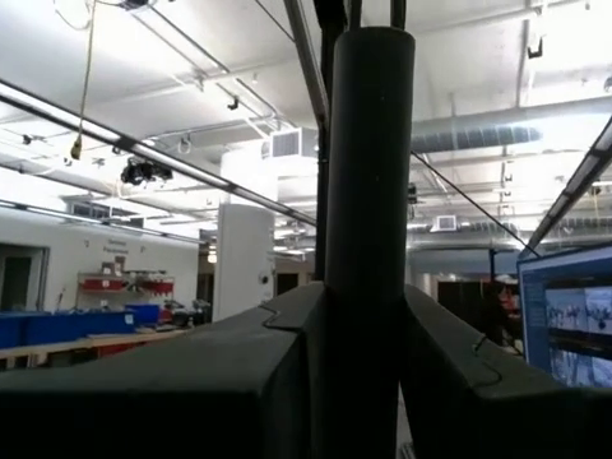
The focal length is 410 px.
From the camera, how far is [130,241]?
569.4 cm

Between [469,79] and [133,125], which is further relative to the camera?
[133,125]

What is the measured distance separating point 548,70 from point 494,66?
0.413 metres

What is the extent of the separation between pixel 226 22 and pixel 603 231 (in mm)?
4721

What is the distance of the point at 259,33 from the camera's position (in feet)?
9.735

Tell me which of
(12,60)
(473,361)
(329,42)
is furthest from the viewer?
(12,60)

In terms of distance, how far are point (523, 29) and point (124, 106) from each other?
338.0 cm

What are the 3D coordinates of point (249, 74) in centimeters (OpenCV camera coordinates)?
(-46.4, -127.3, 341.7)

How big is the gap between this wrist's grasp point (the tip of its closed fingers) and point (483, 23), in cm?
324.4

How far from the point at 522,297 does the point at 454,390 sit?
4.554 feet

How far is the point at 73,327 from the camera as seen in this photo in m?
3.243

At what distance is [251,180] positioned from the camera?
449.6 centimetres

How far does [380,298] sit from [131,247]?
19.969 feet

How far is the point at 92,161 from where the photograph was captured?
5279 mm

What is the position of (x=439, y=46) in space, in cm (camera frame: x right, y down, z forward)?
(99.0, -135.8, 303.3)

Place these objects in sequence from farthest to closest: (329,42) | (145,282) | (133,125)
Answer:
(145,282), (133,125), (329,42)

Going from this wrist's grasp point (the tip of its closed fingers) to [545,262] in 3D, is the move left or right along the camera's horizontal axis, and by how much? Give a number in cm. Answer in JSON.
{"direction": "right", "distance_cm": 65.8}

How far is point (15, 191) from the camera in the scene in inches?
203.83

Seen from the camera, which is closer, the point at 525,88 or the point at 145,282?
the point at 525,88

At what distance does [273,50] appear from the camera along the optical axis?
10.249 ft

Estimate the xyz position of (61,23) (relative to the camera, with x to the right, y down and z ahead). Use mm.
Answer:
(-1638, -1382, 2809)

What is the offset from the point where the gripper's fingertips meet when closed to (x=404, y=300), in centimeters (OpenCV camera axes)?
(0.9, -0.3, -1.5)

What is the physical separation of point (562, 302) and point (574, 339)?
0.099m

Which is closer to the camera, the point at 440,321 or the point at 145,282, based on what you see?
the point at 440,321

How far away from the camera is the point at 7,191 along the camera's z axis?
202.32 inches

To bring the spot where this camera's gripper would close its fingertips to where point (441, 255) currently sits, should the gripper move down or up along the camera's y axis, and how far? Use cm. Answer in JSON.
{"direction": "down", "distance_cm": 31.6}

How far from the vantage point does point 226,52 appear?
3.177m
